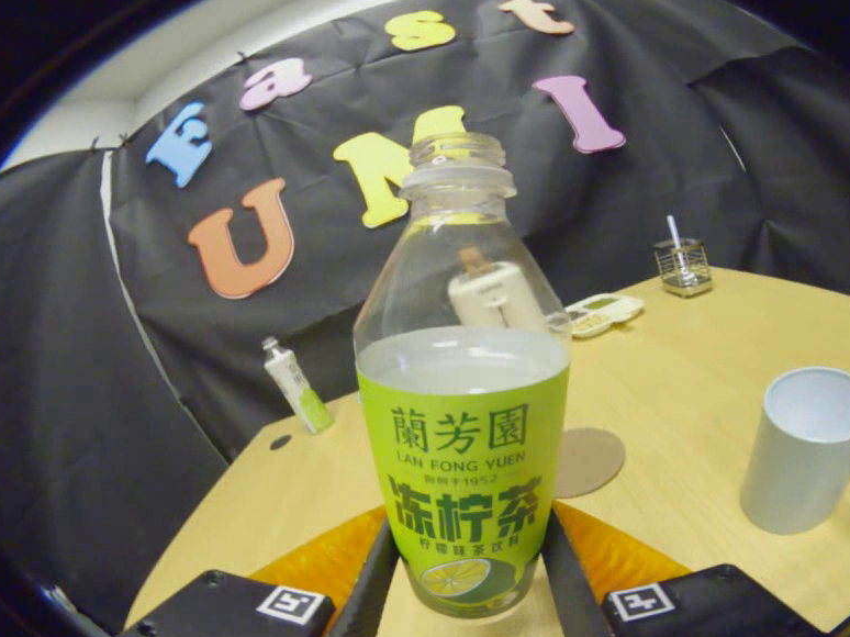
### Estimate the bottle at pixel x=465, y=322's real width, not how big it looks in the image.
about 55 mm

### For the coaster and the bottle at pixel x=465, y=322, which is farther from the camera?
the coaster

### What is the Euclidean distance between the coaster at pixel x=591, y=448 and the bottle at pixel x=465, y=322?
about 275 mm

